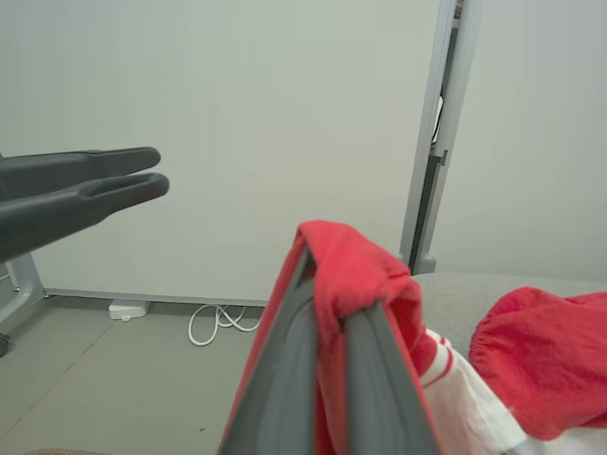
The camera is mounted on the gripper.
Can you tell me which is farther away, point (439,270) or point (459,338)?
Point (439,270) is the more distant one.

Estimate, in the real 3D scene, the distance from point (459,338) to point (101,120). Answer in millimetres.
Somewhere around 774 mm.

distance from camera to point (288,64)? Answer in millimetres.
Roughly 601 mm from the viewpoint.

Compute the depth of point (497,290) in camera coordinates. Answer in millimetres.
Point (497,290) sits about 416 mm away.

Which is farther away in this picture, point (4,245) or point (101,120)?
I think point (101,120).

